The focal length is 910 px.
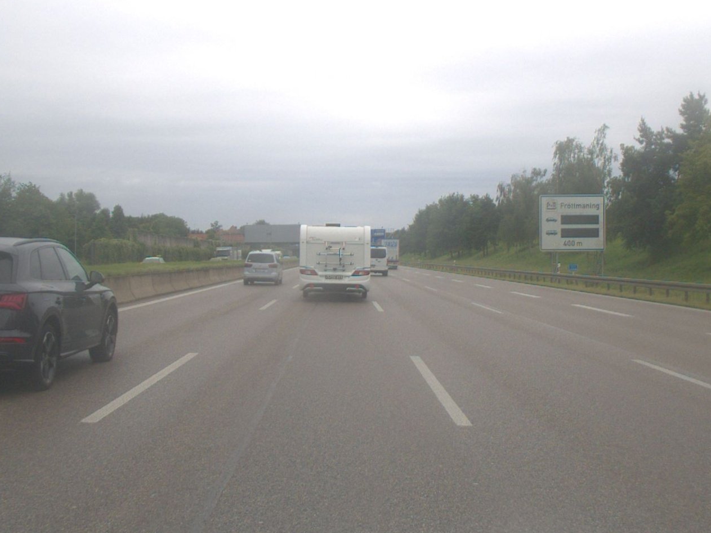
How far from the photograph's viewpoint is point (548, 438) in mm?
7924

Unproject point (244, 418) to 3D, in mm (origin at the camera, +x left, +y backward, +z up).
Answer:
(1052, -8589, -1367)

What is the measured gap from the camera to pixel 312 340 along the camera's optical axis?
16799 mm

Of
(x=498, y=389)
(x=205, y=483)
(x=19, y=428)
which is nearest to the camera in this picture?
(x=205, y=483)

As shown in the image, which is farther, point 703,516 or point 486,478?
point 486,478

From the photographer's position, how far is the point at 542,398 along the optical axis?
10.2 m

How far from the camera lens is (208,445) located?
7.39 m

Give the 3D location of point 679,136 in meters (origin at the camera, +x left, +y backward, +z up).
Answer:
(-23.59, -65.98, 9.01)

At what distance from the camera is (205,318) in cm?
2198

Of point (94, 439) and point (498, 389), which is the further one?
point (498, 389)

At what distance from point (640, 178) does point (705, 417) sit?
64.1 m

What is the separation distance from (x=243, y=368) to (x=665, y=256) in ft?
209

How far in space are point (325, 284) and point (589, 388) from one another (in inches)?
758

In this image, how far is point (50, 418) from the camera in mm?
8528

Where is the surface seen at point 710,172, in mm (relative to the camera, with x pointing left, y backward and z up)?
(-21282, -54474, 5364)

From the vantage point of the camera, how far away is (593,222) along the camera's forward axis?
61.5m

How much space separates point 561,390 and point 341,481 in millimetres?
5071

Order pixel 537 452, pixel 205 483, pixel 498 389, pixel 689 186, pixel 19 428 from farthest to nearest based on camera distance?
pixel 689 186
pixel 498 389
pixel 19 428
pixel 537 452
pixel 205 483

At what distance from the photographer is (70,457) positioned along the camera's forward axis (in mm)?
6904

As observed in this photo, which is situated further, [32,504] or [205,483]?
[205,483]

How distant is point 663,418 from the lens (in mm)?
8792

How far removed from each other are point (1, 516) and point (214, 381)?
5972 mm

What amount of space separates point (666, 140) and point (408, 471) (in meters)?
65.2
